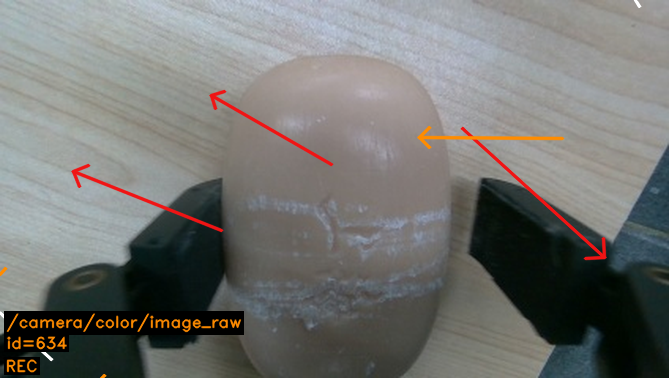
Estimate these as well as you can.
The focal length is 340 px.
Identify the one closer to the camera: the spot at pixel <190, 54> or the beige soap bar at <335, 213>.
the beige soap bar at <335, 213>
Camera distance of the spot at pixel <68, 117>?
approximately 93 mm
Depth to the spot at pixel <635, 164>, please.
approximately 107 mm
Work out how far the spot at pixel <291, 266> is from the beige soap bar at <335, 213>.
approximately 15 mm
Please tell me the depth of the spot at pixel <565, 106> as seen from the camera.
approximately 102 mm
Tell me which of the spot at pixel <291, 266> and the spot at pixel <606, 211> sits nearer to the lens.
the spot at pixel <291, 266>
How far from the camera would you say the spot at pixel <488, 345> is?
approximately 117 mm
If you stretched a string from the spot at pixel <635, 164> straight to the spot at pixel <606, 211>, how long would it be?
approximately 17 mm
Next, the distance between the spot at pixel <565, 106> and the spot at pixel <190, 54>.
approximately 109 mm
